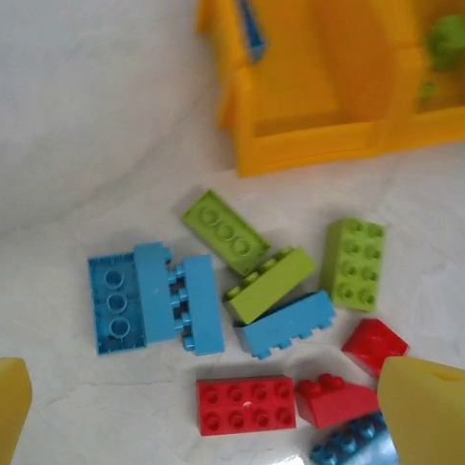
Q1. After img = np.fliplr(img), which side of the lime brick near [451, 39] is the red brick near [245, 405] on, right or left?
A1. right

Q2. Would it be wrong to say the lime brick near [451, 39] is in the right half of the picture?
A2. no

